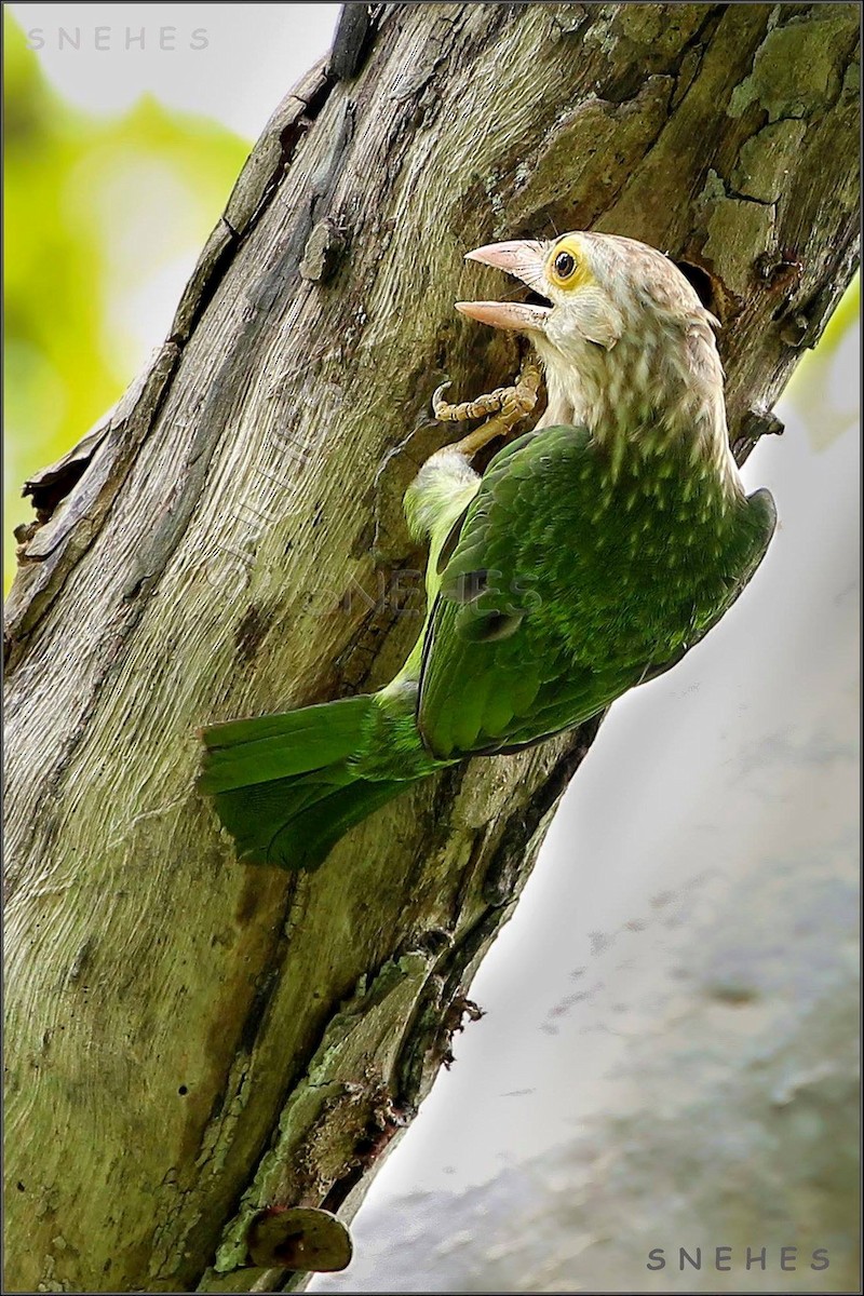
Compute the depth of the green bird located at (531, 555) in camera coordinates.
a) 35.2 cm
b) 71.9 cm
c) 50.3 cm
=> c)
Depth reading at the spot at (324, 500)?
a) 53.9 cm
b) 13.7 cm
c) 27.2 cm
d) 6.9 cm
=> a)
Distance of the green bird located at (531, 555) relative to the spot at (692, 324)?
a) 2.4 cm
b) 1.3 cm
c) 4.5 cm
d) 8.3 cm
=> d)
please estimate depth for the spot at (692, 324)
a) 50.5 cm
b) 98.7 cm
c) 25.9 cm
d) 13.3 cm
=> a)
